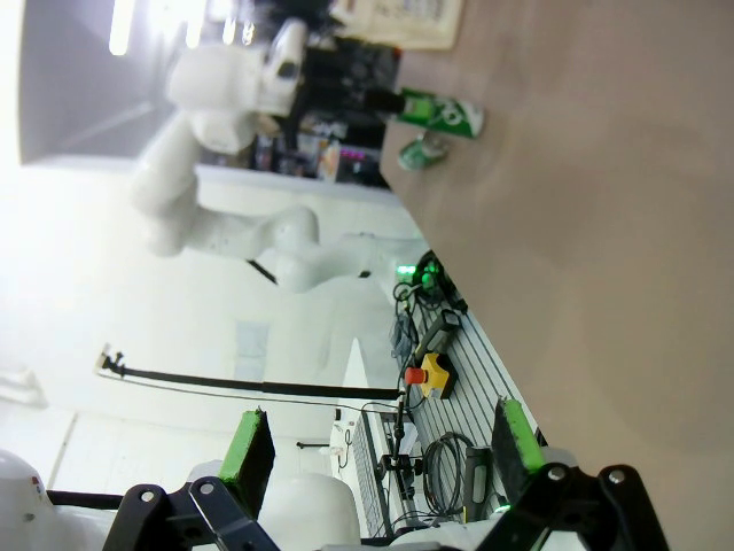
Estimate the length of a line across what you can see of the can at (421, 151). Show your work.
Physical size: about 5.8 cm
Edges: (413, 140), (431, 165)
Size in pixels = sqrt((431 - 413)^2 + (165 - 140)^2) = 31 px
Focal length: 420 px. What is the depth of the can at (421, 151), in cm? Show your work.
Depth = focal length * physical size / size in pixels = 420 * 5.8 / 31 = 78.6 cm
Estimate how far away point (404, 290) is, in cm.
109.1
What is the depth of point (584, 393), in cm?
32.2
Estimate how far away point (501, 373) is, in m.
0.699
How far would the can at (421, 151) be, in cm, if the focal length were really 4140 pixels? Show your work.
Depth = focal length * physical size / size in pixels = 4140 * 5.8 / 31 = 774.6 cm
